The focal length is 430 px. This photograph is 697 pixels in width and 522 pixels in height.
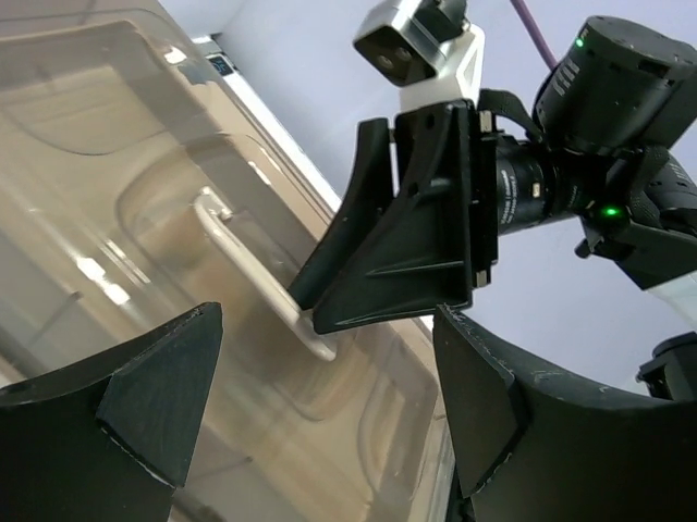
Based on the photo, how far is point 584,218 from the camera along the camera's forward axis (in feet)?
0.911

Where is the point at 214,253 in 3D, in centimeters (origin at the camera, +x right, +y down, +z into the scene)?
(-7.1, -0.6, 23.9)

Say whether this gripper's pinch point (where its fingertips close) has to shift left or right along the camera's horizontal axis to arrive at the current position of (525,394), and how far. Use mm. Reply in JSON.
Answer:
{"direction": "right", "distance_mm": 38}

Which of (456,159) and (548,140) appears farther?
(548,140)

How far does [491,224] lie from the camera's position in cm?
22.2

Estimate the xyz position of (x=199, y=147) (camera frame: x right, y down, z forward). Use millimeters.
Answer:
(-87, -73, 264)

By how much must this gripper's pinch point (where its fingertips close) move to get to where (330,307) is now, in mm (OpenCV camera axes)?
(1, 4, 60)

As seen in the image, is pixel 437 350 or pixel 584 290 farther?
pixel 584 290

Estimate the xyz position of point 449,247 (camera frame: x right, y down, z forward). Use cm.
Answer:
(5.6, -0.9, 22.1)

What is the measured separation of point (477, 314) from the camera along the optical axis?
867mm

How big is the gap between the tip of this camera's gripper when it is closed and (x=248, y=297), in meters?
0.102

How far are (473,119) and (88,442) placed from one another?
0.642 feet

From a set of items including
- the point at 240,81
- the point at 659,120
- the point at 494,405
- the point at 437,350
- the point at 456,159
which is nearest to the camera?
the point at 494,405

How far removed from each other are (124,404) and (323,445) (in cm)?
18.9

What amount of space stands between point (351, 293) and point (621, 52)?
6.90 inches

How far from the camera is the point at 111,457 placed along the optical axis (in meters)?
0.080

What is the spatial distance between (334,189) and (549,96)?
58.9 cm

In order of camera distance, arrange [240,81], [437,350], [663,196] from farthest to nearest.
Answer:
[240,81]
[663,196]
[437,350]

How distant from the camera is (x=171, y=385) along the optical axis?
4.24 inches

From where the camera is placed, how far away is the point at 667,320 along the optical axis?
748 millimetres

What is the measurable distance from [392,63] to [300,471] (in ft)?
0.784

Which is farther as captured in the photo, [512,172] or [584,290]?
[584,290]

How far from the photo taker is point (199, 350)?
128mm

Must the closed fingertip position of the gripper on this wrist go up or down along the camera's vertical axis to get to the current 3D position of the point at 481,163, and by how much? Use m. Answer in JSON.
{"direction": "up", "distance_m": 0.067}

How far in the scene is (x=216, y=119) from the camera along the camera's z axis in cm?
28.2

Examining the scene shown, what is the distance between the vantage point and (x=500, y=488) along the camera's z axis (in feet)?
0.278

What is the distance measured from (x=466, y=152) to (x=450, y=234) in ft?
0.135
